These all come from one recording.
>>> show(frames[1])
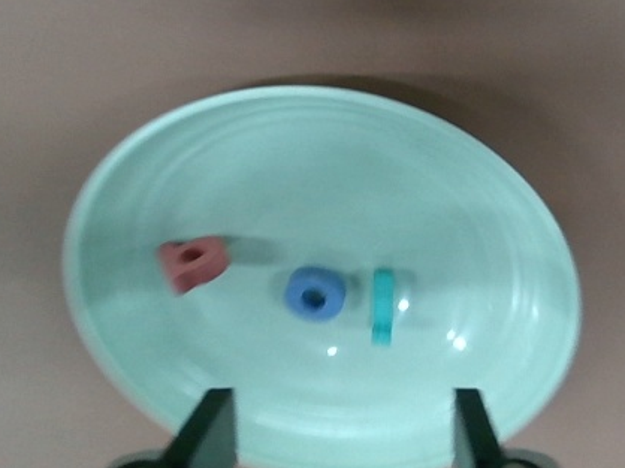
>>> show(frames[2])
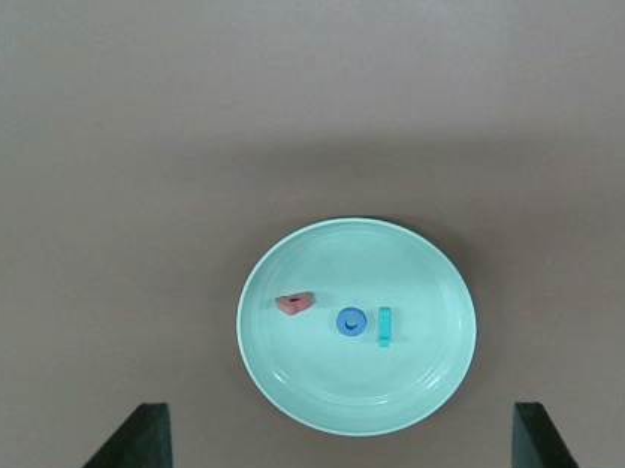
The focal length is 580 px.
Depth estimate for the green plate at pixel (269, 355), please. 51.3 cm
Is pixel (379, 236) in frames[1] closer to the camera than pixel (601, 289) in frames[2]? yep
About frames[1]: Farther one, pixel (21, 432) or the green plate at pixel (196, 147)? pixel (21, 432)
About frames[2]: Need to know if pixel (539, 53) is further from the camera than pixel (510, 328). nope
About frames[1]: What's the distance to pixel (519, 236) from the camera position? 21.2 cm
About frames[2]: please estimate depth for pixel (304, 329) 51.0 cm
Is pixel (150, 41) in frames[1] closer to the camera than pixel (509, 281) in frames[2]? yep
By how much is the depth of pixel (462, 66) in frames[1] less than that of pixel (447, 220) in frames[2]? 28.0 cm
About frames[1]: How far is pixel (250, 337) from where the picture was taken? 27.0 cm
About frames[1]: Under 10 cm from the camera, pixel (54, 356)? nope
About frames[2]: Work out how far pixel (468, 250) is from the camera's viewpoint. 47.7 cm
